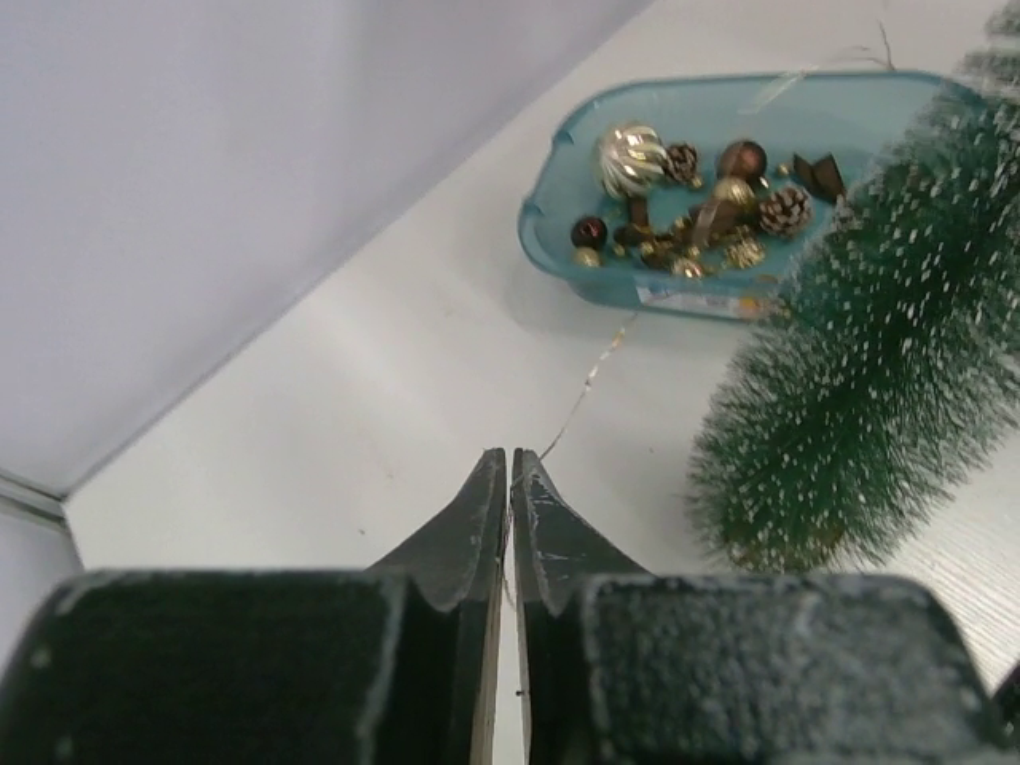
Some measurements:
- First claim: the pine cone near 784,214 is closer to the camera than the tree near 858,405. Second claim: the tree near 858,405 is closer to the camera than the pine cone near 784,214. Which should be accepted, the second claim or the first claim?
a) the second claim b) the first claim
- a) the second claim
- Would it be accurate to say the pine cone near 784,214 is farther from the camera than the tree near 858,405?
a) no b) yes
- b) yes
- Which half of the photo could be discarded by mistake without losing the tree near 858,405, right or left?
a) left b) right
- a) left
